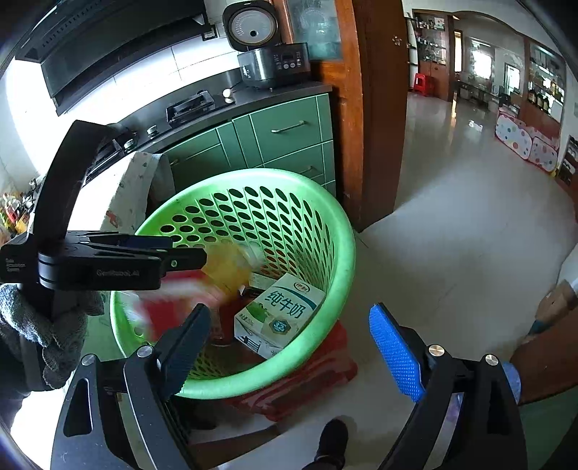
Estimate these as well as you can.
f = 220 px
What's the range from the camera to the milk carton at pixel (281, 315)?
9 inches

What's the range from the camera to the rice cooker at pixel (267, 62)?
24 inches

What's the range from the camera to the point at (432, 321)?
31 inches

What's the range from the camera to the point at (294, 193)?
10 inches

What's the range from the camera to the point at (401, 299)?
35 inches

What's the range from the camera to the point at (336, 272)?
7 inches

